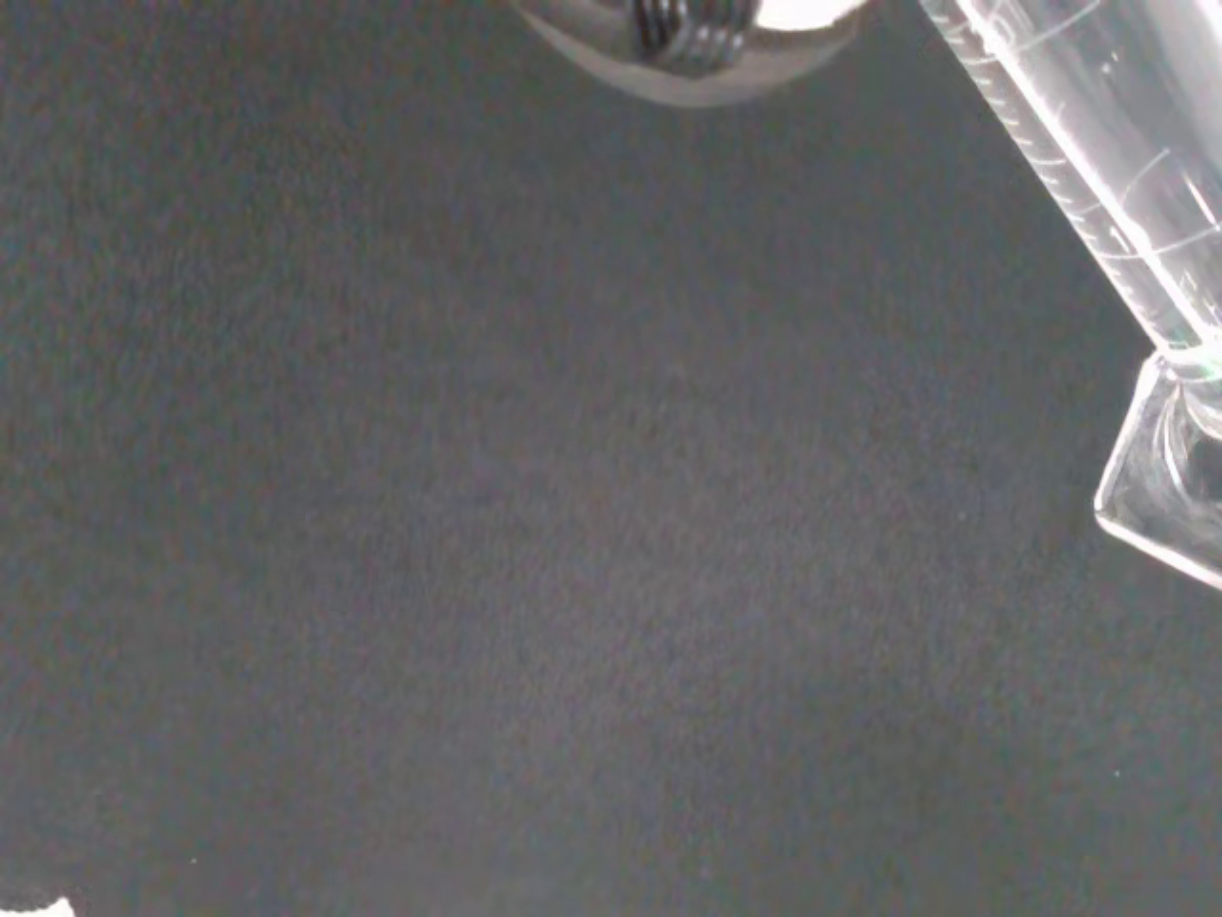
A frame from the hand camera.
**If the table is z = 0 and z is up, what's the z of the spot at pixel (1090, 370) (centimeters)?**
Its height is 0.0 cm.

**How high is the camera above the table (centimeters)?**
The camera is at 27.8 cm.

